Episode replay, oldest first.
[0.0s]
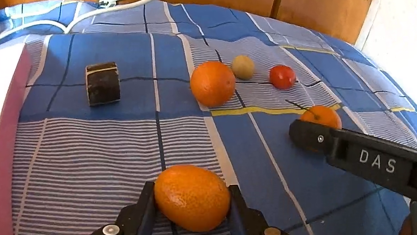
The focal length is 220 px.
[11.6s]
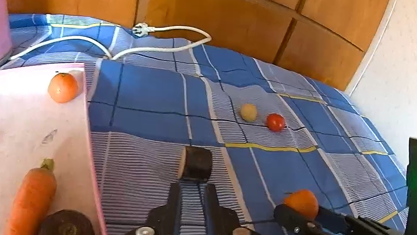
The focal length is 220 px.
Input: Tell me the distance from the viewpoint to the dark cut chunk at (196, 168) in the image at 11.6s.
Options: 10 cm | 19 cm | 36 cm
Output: 19 cm
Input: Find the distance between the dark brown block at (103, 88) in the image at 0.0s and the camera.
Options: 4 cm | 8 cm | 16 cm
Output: 16 cm
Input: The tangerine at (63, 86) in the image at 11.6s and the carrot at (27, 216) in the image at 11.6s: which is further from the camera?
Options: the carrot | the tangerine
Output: the tangerine
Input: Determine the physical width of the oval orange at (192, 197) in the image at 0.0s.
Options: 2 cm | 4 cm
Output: 4 cm
